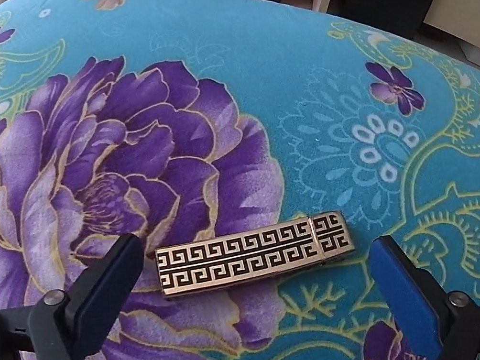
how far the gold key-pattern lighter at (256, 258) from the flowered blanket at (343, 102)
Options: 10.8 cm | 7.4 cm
10.8 cm
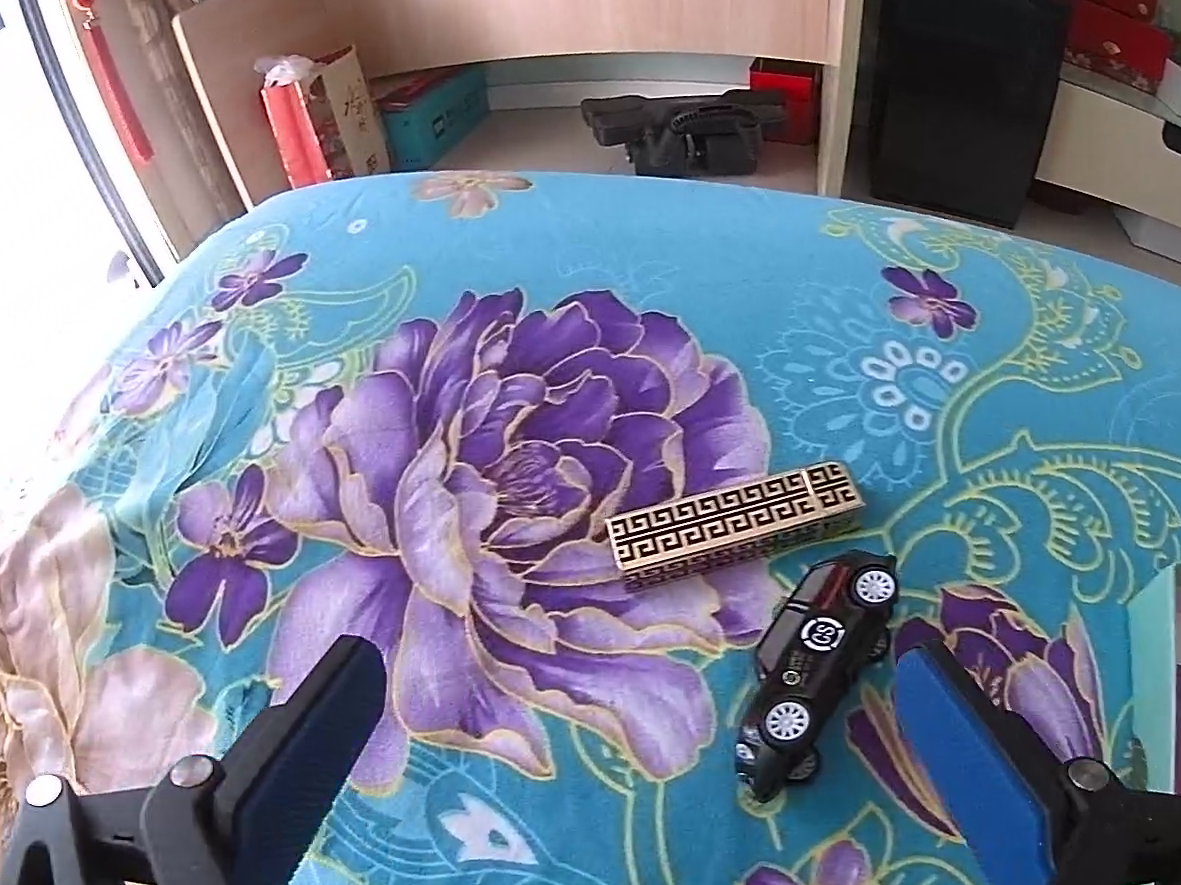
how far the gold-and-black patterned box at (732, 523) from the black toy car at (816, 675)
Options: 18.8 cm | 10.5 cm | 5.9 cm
5.9 cm
